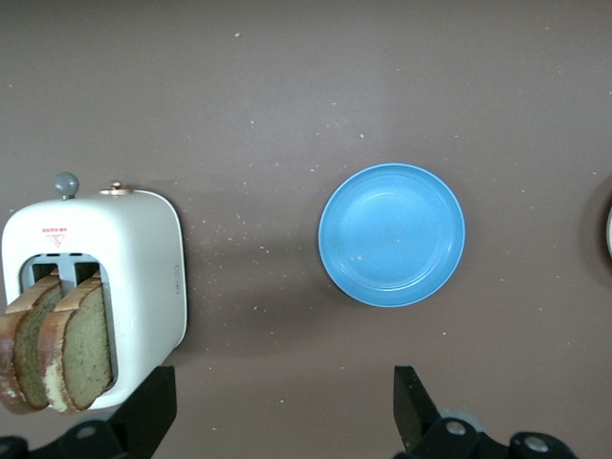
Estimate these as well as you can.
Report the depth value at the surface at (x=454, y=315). approx. 21.5 inches
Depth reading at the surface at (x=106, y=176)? approx. 20.0 inches
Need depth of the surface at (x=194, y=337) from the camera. approx. 21.5 inches
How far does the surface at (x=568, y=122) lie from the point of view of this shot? approx. 19.9 inches
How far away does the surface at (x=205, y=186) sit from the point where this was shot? approx. 20.1 inches
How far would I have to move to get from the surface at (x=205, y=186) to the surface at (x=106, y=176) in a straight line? approx. 5.4 inches
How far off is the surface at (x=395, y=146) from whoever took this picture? approx. 20.0 inches
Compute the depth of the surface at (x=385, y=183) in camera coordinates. approx. 19.8 inches
